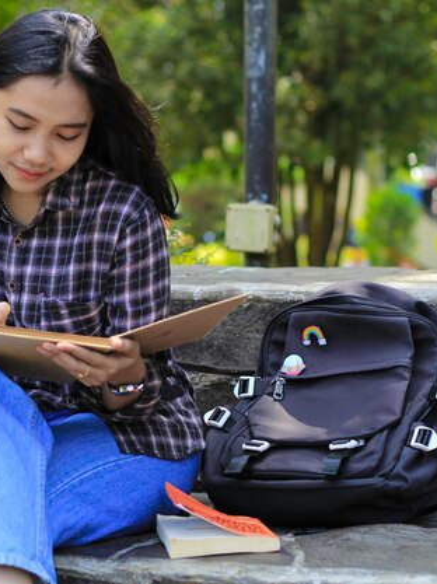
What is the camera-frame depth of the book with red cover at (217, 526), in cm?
244.3
